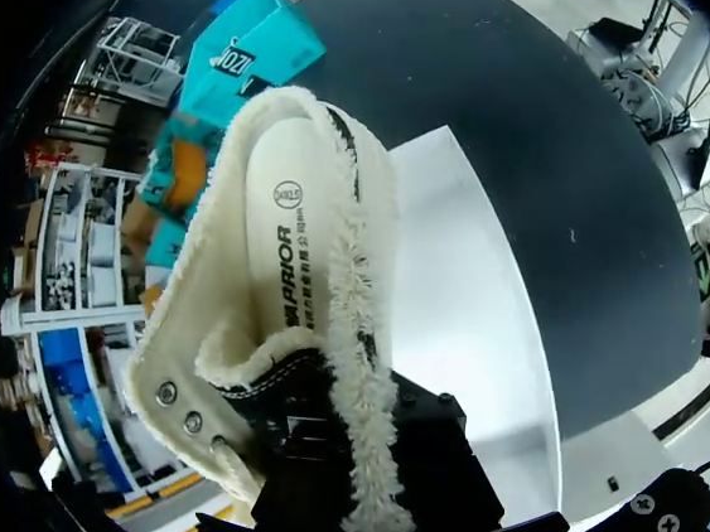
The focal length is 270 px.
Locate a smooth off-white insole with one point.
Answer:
(285,270)

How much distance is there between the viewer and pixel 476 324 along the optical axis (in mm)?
286

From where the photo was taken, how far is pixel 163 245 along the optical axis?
4.113ft

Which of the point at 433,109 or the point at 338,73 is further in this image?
the point at 338,73

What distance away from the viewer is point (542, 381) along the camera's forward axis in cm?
24.1

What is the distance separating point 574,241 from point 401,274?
223 mm

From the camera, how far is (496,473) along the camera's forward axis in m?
0.250

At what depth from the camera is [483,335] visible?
0.282m

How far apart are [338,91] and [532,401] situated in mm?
555

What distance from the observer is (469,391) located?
28.4cm

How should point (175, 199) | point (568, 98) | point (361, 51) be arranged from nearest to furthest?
point (568, 98)
point (361, 51)
point (175, 199)

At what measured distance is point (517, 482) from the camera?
23.3 centimetres

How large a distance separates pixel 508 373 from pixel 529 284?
111 mm

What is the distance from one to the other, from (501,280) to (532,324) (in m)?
0.066

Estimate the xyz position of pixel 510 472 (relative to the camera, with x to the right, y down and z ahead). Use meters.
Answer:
(0.212, 0.290, 0.241)

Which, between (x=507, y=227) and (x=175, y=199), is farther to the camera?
(x=175, y=199)

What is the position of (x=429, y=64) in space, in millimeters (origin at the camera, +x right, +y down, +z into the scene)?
(108, -317, 318)

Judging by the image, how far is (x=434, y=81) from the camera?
315 millimetres
